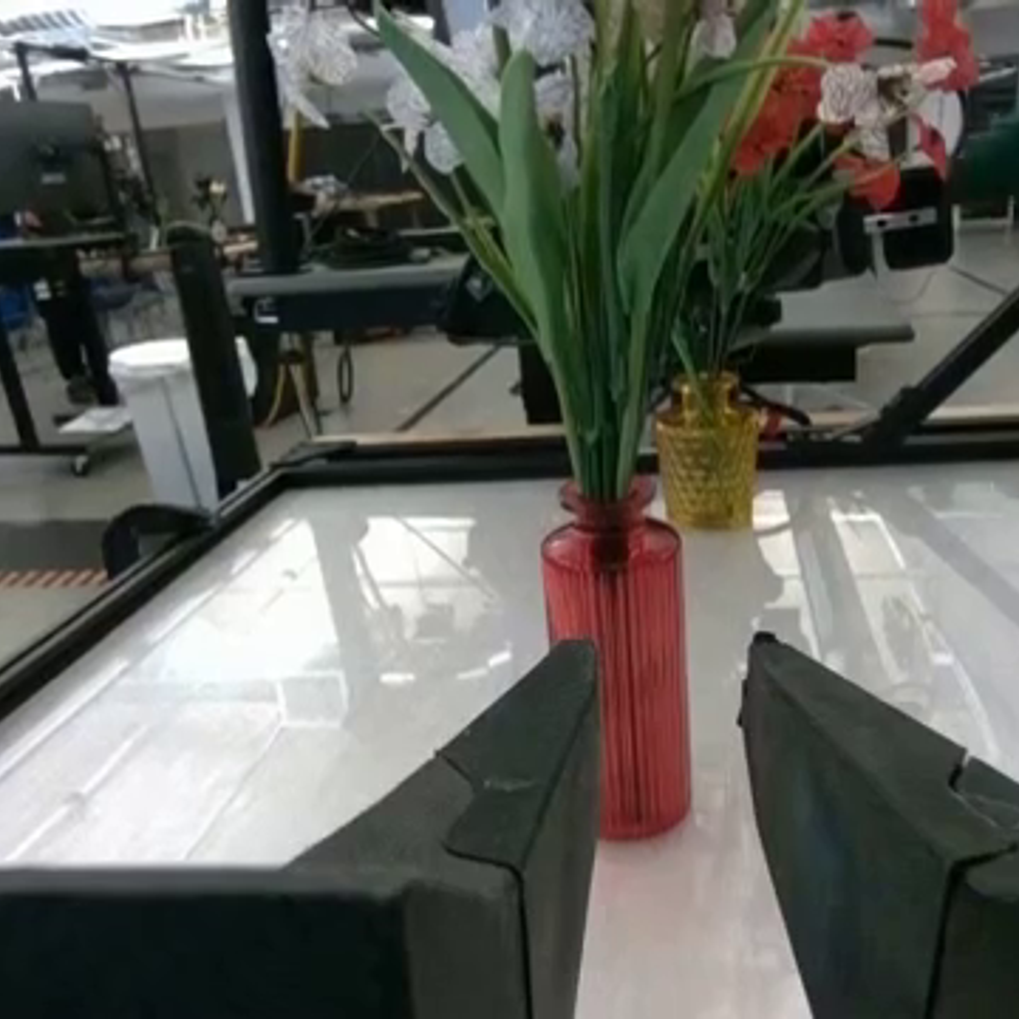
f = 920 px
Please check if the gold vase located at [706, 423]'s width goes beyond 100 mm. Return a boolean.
false

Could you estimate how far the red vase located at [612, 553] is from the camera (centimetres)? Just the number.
31

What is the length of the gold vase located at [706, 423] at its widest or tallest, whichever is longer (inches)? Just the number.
4

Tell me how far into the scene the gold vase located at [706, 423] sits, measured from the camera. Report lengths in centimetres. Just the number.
60

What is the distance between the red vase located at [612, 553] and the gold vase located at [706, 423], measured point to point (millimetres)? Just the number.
307

